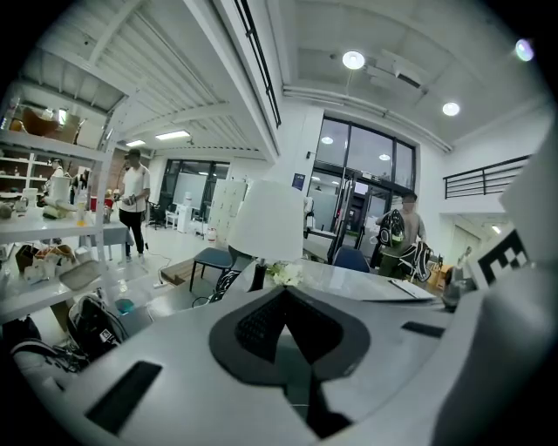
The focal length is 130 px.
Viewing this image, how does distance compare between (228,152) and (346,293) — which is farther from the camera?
(228,152)

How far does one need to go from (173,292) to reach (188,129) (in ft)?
11.653

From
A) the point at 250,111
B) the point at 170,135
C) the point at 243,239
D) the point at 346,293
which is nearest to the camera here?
the point at 243,239

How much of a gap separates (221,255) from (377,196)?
4.356 metres

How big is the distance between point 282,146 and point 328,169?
147.1 cm

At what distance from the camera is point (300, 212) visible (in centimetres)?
33.0

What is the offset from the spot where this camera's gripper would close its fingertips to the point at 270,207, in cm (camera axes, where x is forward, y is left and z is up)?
(17.8, 3.2, 8.7)

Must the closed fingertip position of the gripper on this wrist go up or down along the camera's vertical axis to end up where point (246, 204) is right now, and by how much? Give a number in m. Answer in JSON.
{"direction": "up", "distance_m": 0.098}

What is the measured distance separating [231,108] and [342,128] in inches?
144.78

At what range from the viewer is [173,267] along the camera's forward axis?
1691 mm

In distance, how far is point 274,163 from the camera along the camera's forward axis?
137.86 inches

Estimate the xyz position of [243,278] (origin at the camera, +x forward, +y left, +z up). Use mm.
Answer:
(514, 158, -231)

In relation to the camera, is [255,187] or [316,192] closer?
[255,187]

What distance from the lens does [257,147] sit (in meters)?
2.827

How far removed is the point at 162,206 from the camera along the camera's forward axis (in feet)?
11.967

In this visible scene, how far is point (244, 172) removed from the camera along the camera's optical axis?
11.775 feet

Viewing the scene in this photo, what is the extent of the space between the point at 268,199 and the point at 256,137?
2662 millimetres

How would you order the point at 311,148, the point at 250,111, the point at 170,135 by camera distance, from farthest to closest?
the point at 311,148 > the point at 170,135 > the point at 250,111

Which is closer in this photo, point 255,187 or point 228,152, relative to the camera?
point 255,187

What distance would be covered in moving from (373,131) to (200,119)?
5.129m

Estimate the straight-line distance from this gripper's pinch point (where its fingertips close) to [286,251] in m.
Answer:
0.181

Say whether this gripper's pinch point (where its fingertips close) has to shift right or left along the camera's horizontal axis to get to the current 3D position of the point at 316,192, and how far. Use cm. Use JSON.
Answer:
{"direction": "right", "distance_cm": 98.6}

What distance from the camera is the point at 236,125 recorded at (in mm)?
2354

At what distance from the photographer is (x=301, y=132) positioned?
344.1 centimetres

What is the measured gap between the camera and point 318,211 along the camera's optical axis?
145.94 inches

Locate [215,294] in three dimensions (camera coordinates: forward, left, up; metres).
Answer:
(0.872, 0.501, -0.549)

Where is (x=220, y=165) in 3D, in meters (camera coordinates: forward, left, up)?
(4.051, 2.091, 1.944)
